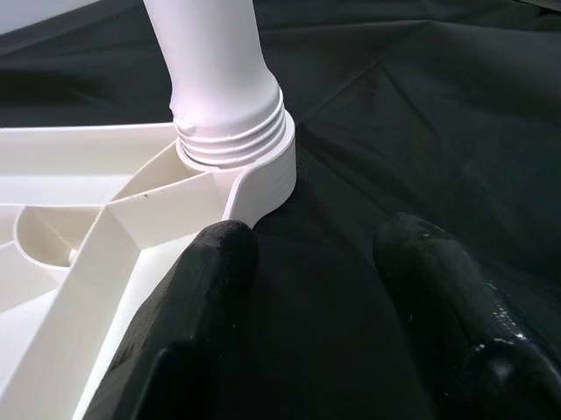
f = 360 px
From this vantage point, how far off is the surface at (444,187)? 16.5 centimeters
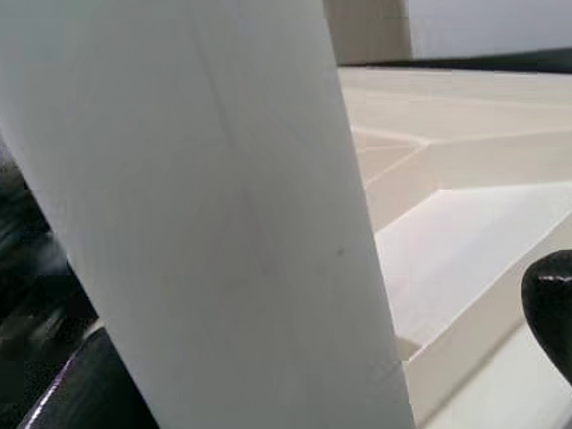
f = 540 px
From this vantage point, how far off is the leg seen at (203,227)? 5.7 centimeters
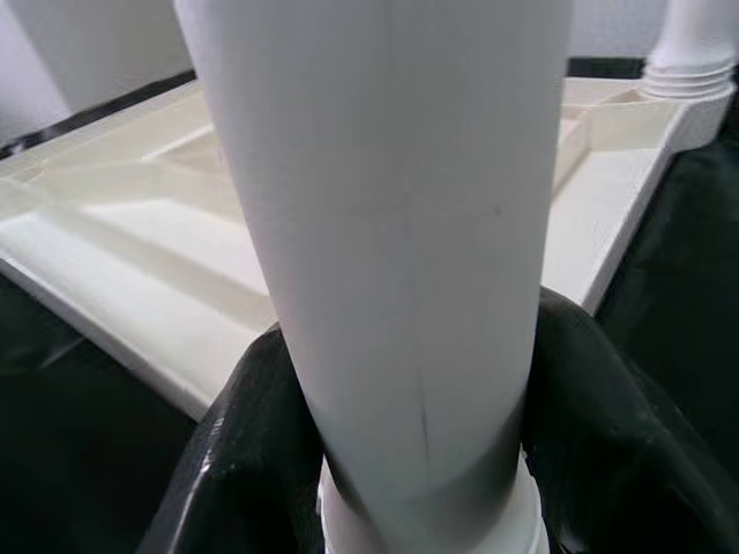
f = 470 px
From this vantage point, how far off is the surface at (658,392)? 6.0 centimeters
